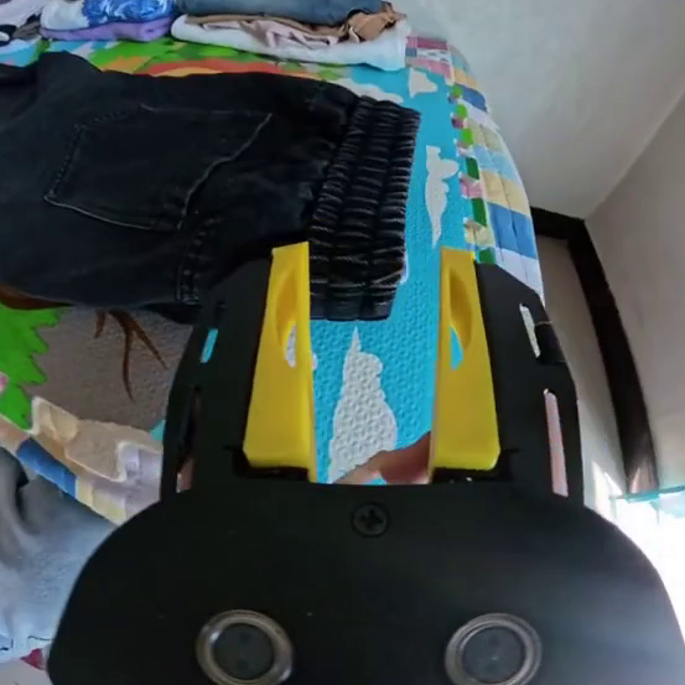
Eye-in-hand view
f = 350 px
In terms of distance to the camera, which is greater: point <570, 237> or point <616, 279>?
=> point <570, 237>
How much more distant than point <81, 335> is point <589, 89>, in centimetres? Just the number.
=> 58.6
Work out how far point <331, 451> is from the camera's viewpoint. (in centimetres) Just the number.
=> 29.4
